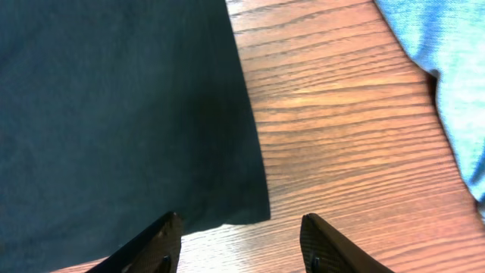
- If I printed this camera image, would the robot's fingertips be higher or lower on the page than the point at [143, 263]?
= higher
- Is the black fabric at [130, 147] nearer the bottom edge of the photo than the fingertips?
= no
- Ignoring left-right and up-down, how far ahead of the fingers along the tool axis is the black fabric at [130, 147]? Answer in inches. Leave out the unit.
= 3.3
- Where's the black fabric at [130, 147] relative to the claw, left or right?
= left
